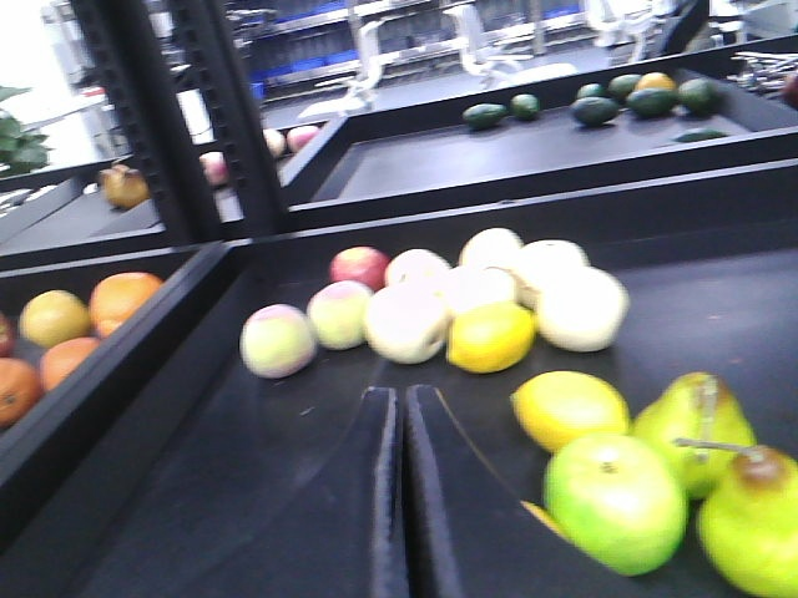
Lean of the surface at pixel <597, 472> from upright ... 84°
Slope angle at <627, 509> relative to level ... 32°
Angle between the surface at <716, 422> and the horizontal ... 65°
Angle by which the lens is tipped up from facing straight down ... 63°
